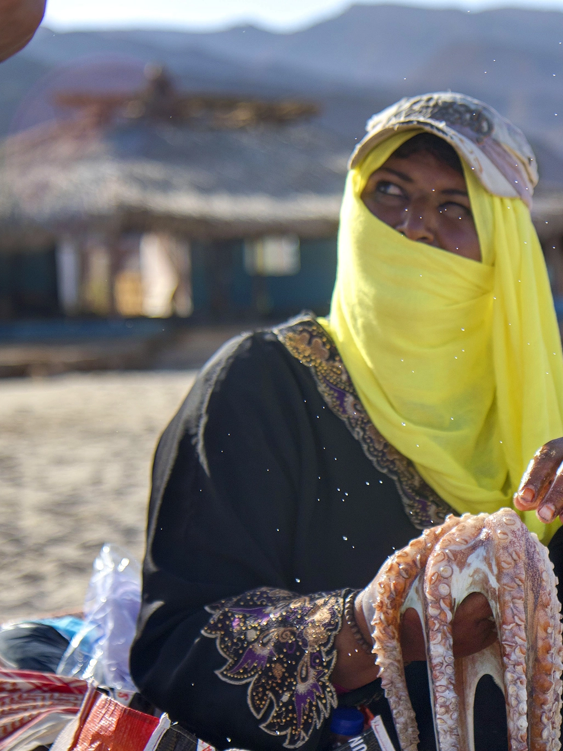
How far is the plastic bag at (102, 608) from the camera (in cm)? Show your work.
Edge pixels: (133, 557), (95, 684)
Physical size ≈ 23.5 cm
Size in pixels = sqrt((133 - 95)^2 + (684 - 557)^2) = 133 px
Focal length ≈ 910 px
Distance from the camera = focal length * physical size / size in pixels = 910 * 23.5 / 133 = 160.8 cm
